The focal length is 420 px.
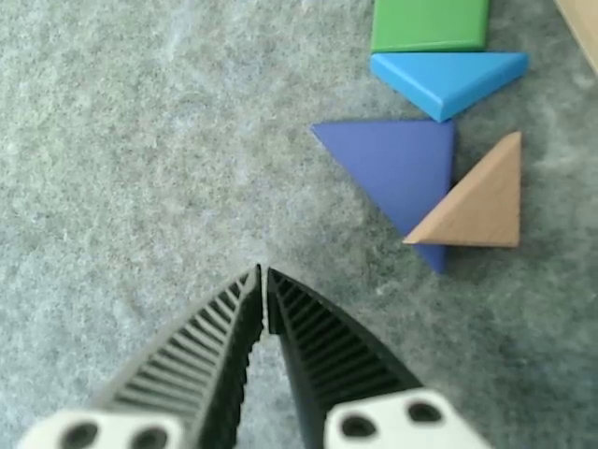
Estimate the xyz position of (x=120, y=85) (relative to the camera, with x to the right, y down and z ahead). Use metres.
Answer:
(-0.063, -0.050, 0.159)

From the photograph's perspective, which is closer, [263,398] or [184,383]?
[184,383]

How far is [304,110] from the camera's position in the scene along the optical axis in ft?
0.462

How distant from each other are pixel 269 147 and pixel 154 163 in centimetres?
4.3

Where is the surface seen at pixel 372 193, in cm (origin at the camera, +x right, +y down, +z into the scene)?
(2.5, -0.8, 12.9)

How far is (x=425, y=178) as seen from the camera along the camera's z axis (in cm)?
12.4

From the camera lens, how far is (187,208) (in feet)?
0.488

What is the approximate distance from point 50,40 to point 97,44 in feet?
0.072

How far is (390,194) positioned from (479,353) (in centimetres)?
5.3

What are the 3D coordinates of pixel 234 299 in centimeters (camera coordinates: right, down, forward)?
(-1.4, 2.1, 11.1)

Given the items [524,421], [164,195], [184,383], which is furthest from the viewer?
[164,195]

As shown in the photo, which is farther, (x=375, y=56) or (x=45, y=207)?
(x=45, y=207)

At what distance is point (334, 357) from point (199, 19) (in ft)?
0.413

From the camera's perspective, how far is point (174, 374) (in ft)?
0.282

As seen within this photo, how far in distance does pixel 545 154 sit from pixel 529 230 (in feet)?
0.073

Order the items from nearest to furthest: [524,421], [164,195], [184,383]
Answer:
[184,383] → [524,421] → [164,195]

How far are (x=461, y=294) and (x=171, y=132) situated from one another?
110 millimetres

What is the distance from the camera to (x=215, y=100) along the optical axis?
14.9 centimetres

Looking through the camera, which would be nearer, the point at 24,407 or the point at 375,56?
the point at 375,56

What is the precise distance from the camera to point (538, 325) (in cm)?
12.0

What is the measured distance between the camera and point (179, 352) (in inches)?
3.60

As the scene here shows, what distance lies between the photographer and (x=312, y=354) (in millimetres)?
92

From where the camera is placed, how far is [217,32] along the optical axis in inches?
5.94
